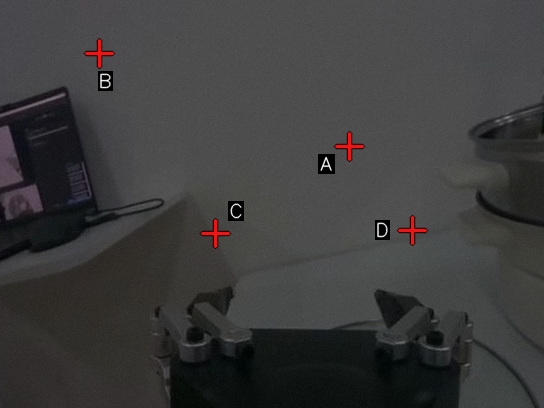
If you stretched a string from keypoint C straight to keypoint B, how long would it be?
424 millimetres
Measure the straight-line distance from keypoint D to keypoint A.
203 millimetres
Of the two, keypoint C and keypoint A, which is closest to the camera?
keypoint A
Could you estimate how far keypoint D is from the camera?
694 millimetres
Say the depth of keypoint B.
734 millimetres
